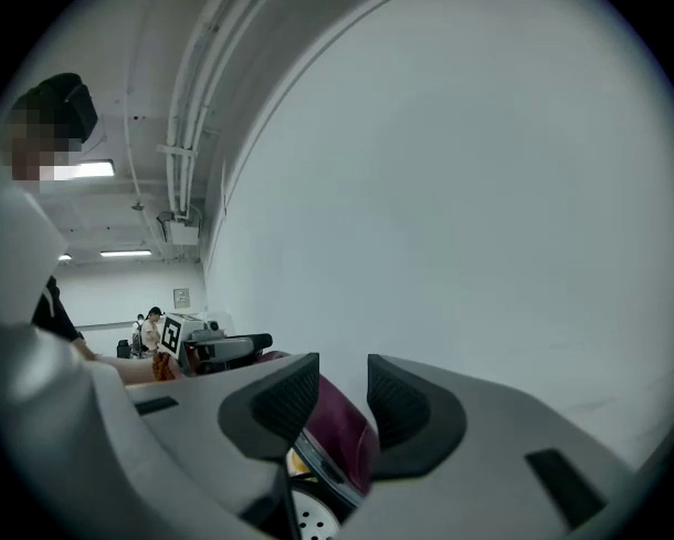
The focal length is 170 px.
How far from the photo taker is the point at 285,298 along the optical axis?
48.9 centimetres

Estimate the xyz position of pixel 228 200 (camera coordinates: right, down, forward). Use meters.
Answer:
(-0.834, -0.529, 1.094)

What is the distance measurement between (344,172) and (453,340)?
0.345 metres

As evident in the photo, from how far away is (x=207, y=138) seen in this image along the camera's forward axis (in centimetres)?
145.9

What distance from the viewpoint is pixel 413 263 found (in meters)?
0.225

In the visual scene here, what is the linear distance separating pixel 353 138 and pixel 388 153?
0.100 metres

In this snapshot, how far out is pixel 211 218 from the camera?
2334 millimetres

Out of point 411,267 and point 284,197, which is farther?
point 284,197

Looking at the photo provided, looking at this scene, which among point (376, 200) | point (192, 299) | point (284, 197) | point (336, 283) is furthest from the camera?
point (192, 299)

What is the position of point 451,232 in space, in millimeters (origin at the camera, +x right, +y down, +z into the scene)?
(146, -47, 186)

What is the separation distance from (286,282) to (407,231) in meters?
0.364

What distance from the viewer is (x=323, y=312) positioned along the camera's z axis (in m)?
0.369

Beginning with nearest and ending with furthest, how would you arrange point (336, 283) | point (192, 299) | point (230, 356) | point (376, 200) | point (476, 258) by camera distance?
point (476, 258)
point (230, 356)
point (376, 200)
point (336, 283)
point (192, 299)

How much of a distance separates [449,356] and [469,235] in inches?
6.40

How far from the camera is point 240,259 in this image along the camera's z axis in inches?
33.30

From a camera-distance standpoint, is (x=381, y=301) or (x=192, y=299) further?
(x=192, y=299)

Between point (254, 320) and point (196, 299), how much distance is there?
15.566 ft

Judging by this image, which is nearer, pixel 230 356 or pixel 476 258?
pixel 476 258

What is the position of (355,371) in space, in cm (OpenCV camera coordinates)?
(3.7, 20.6, 30.8)

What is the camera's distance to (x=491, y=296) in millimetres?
154

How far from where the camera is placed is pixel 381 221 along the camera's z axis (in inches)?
10.14

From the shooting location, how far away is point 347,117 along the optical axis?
29.1cm

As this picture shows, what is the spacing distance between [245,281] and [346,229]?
2.278 feet
